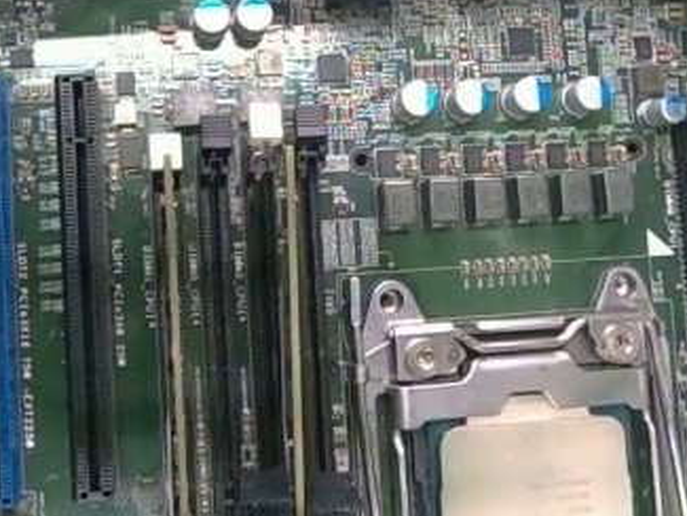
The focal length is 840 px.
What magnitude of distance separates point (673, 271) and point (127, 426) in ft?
0.435

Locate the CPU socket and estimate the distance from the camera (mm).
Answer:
[531, 451], 195 mm

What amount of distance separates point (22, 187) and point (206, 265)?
0.145 ft

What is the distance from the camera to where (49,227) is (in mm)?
179

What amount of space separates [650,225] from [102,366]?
0.132 meters

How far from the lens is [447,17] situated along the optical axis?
0.198 metres

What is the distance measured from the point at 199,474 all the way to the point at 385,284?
5.9 centimetres

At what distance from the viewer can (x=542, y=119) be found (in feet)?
0.663

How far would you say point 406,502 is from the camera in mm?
192

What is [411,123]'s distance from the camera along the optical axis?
19.6 cm

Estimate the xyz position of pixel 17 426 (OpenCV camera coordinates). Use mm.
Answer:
(-70, 36, 176)

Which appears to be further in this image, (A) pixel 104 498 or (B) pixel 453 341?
(B) pixel 453 341

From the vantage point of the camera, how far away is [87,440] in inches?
6.94

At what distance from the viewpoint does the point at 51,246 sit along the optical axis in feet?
0.588

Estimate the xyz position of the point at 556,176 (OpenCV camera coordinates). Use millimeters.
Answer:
(49, -19, 199)

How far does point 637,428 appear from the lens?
0.202 meters

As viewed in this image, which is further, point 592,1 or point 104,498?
point 592,1

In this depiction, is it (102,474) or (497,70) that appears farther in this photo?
(497,70)
